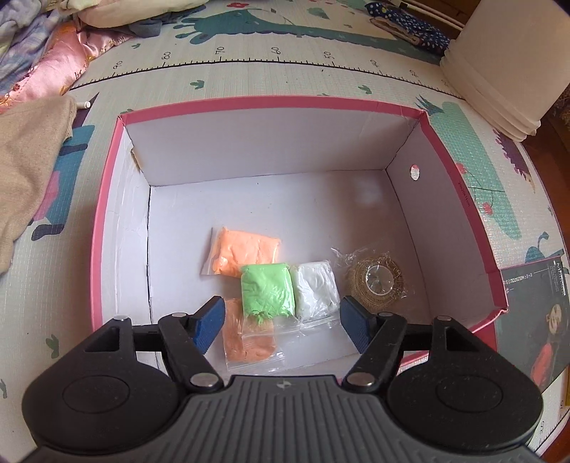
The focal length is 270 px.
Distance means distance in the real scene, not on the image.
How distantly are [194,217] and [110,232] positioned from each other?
0.103m

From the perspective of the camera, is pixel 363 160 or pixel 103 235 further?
pixel 363 160

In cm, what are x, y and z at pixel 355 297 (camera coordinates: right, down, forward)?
(6.3, 5.3, 22.1)

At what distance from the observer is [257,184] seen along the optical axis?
10.87 inches

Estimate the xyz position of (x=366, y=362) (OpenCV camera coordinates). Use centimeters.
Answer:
(2.4, 3.5, 6.7)

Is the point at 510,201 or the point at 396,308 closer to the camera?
the point at 396,308

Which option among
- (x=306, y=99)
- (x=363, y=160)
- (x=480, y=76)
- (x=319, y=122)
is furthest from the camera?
(x=480, y=76)

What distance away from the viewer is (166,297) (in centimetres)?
21.7

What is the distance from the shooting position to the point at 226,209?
0.260 m

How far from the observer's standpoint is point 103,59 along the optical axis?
14.11 inches

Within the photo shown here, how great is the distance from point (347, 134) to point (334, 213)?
0.083 m

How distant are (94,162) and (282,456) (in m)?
0.356

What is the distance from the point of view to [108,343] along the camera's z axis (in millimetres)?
75

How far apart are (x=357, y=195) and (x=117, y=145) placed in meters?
0.242

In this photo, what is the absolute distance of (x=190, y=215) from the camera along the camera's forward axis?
0.252m

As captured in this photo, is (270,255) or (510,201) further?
(510,201)

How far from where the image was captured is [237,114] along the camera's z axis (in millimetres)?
195

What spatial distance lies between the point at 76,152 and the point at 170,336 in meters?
0.340

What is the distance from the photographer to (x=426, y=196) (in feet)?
0.791

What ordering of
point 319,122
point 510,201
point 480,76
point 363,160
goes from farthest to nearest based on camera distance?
point 480,76 → point 510,201 → point 363,160 → point 319,122

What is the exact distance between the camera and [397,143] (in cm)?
25.9

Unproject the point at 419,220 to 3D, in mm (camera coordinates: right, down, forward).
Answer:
(146, -17, 257)

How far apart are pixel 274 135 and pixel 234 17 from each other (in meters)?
0.487
